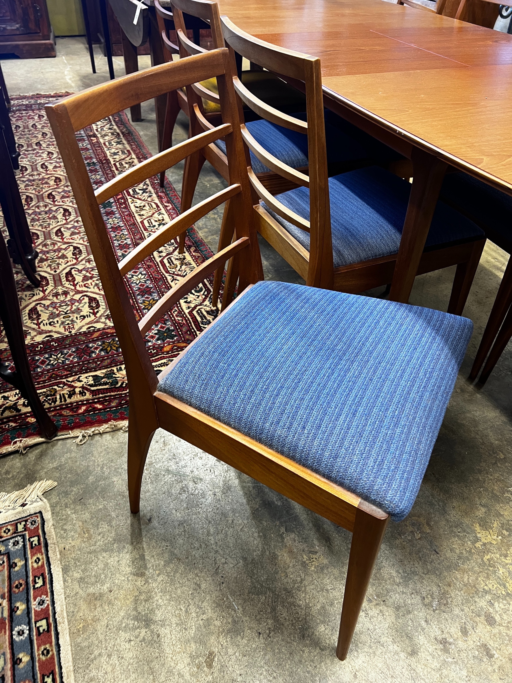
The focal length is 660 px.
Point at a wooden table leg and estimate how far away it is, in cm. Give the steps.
Position in the image: (416, 221)
Endpoints: (399, 300), (430, 154)
Span in pixels = sqrt((430 - 399)**2 + (300 - 154)**2) = 149 px
True span ~ 35.5 cm
Distance from the camera = focal length * true span / span in pixels = 660 * 35.5 / 149 = 157.2 cm
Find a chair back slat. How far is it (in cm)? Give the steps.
Position in the image: (138, 88)
Endpoints: (67, 112), (222, 58)
Span in pixels = sqrt((222 - 67)**2 + (112 - 58)**2) = 164 px
True span ~ 27.9 cm
Distance from the camera = focal length * true span / span in pixels = 660 * 27.9 / 164 = 112.3 cm
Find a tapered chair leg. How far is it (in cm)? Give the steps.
Position in the image: (359, 569)
Endpoints: (341, 659), (373, 506)
Span in pixels = sqrt((373 - 341)**2 + (659 - 506)**2) = 156 px
True span ~ 27.7 cm
Distance from the camera = focal length * true span / span in pixels = 660 * 27.7 / 156 = 117.2 cm
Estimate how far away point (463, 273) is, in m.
1.89
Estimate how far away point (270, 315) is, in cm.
138.4
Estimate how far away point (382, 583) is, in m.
1.49
